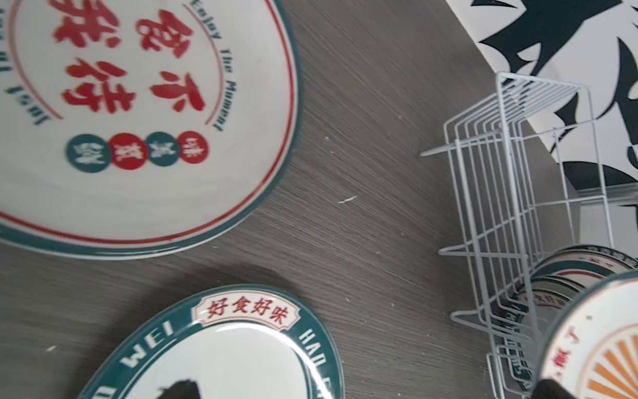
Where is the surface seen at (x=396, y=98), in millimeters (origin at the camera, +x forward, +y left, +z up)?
(382, -90, 107)

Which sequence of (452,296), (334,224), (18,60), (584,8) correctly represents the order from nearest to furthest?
1. (18,60)
2. (334,224)
3. (452,296)
4. (584,8)

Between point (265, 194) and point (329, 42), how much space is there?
7.16 inches

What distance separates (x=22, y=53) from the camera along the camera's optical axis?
0.17m

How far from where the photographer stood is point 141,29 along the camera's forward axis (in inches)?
8.05

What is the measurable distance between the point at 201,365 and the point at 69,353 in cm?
6.8

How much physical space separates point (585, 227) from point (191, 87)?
0.92m

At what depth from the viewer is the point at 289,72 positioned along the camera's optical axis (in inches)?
9.57

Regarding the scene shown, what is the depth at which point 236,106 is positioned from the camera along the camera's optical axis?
232 millimetres

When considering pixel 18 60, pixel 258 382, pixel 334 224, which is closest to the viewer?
pixel 18 60

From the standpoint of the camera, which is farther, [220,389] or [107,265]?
[220,389]

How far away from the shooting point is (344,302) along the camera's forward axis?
30.4 centimetres

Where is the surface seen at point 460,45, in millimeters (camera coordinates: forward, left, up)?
(487, -209, 211)

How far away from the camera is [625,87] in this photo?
531mm

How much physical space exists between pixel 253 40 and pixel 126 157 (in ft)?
0.35

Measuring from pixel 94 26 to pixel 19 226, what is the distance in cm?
10.1

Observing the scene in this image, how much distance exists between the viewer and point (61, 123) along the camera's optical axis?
178mm

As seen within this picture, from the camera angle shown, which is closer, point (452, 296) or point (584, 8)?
point (452, 296)

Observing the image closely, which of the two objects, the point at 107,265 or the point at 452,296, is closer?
the point at 107,265

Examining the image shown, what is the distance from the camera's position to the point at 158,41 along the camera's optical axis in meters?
0.21

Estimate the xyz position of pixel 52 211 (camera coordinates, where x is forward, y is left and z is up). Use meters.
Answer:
(0.165, 0.115, -0.005)

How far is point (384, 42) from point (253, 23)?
194 mm

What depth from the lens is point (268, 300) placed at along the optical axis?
24.8 centimetres
